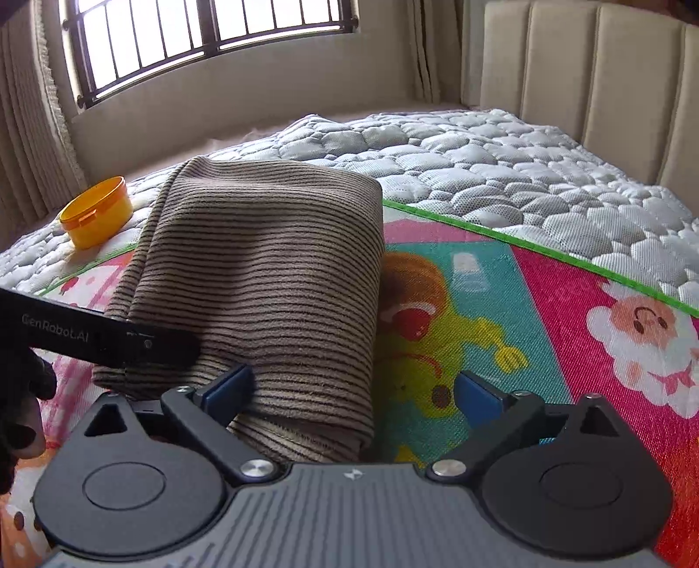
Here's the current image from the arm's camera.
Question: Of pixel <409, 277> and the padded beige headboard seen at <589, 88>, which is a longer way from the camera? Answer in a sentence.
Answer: Checking pixel <409, 277> against the padded beige headboard seen at <589, 88>, the farther from the camera turns out to be the padded beige headboard seen at <589, 88>.

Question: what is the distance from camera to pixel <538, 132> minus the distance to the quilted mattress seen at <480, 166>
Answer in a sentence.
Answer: Behind the quilted mattress seen at <480, 166>, at a greater camera distance, sits pixel <538, 132>, by 12.7 centimeters.

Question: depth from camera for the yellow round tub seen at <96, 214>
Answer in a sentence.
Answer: From where the picture was taken, the yellow round tub seen at <96, 214> is about 32.7 centimeters away.

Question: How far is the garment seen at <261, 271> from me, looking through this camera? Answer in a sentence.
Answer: Seen from the camera, the garment seen at <261, 271> lies at a depth of 16.0 centimeters.

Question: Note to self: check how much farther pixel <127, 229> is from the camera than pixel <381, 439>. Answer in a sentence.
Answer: The front-to-back separation from pixel <381, 439> back to pixel <127, 229> is 22.5 centimeters.

